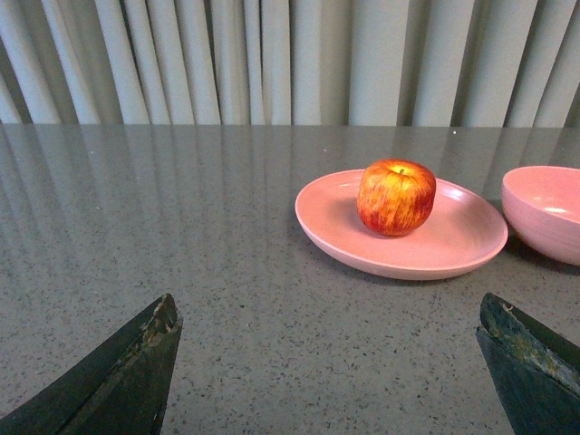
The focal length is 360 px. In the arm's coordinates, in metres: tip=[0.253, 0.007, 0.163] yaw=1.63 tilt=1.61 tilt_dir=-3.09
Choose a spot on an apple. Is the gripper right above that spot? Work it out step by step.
Apple: pixel (395, 198)
Going straight down, the gripper lands: below the picture
Offset right in the picture ≈ 0.084 m
Offset up in the picture ≈ 0.201 m
Picture right, in the arm's axes = (cos(yaw), sin(yaw)) = (cos(1.63), sin(1.63)) = (-0.059, 0.998)
Picture up, in the arm's axes = (-sin(yaw), cos(yaw)) = (-0.998, -0.059)
Move = offset right × picture right + offset up × picture up = 0.084 × (-0.059, 0.998) + 0.201 × (-0.998, -0.059) = (-0.206, 0.072) m
Goal = tip + move = (0.253, 0.007) + (-0.206, 0.072) = (0.047, 0.079) m
Length of the move = √((-0.206)² + 0.072²) = 0.218 m
Lined up (within 0.02 m)? 0.218 ≥ 0.02, so no
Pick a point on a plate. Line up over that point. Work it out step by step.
Plate: pixel (464, 233)
Going straight down, the gripper lands: below the picture
Offset right in the picture ≈ 0.162 m
Offset up in the picture ≈ 0.220 m
Picture right, in the arm's axes = (cos(yaw), sin(yaw)) = (cos(1.63), sin(1.63)) = (-0.059, 0.998)
Picture up, in the arm's axes = (-sin(yaw), cos(yaw)) = (-0.998, -0.059)
Move = offset right × picture right + offset up × picture up = 0.162 × (-0.059, 0.998) + 0.220 × (-0.998, -0.059) = (-0.229, 0.149) m
Goal = tip + move = (0.253, 0.007) + (-0.229, 0.149) = (0.024, 0.156) m
Length of the move = √((-0.229)² + 0.149²) = 0.273 m
Lined up before moving (within 0.02 m)? 0.273 ≥ 0.02, so no
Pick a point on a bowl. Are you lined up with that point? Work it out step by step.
Bowl: pixel (540, 195)
Going straight down, the gripper lands: below the picture
Offset right in the picture ≈ 0.257 m
Offset up in the picture ≈ 0.263 m
Picture right, in the arm's axes = (cos(yaw), sin(yaw)) = (cos(1.63), sin(1.63)) = (-0.059, 0.998)
Picture up, in the arm's axes = (-sin(yaw), cos(yaw)) = (-0.998, -0.059)
Move = offset right × picture right + offset up × picture up = 0.257 × (-0.059, 0.998) + 0.263 × (-0.998, -0.059) = (-0.278, 0.241) m
Goal = tip + move = (0.253, 0.007) + (-0.278, 0.241) = (-0.025, 0.248) m
Length of the move = √((-0.278)² + 0.241²) = 0.368 m
Lined up (within 0.02 m)? 0.368 ≥ 0.02, so no
